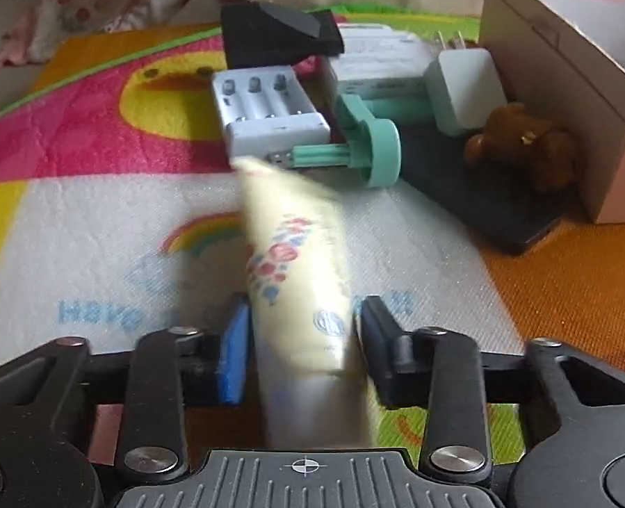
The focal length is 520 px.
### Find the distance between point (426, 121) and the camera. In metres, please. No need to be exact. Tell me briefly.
In this image, the depth of point (426, 121) is roughly 0.26m.

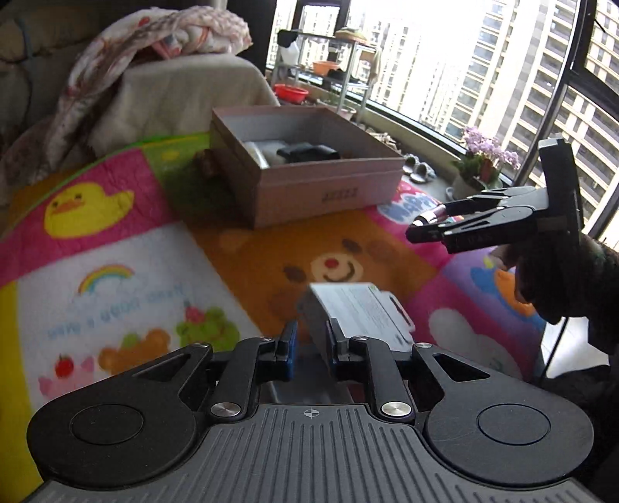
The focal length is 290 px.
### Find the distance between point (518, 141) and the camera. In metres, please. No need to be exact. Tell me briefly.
In this image, the depth of point (518, 141) is roughly 1.52m.

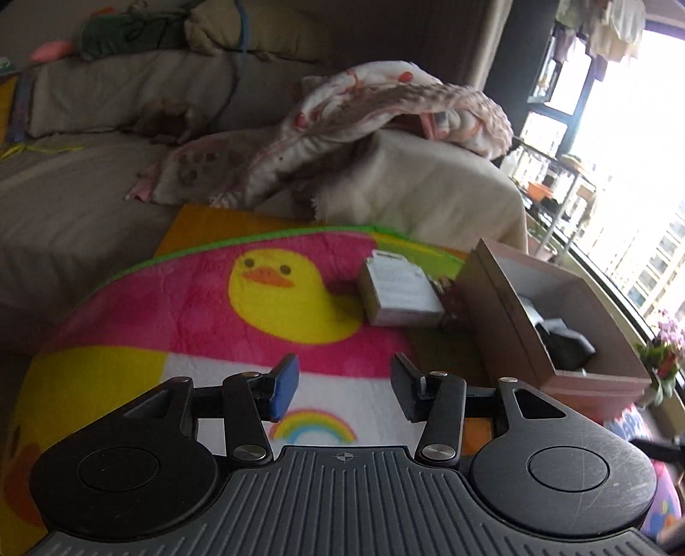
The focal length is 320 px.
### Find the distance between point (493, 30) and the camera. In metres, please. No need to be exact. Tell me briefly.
In this image, the depth of point (493, 30) is roughly 0.52m.

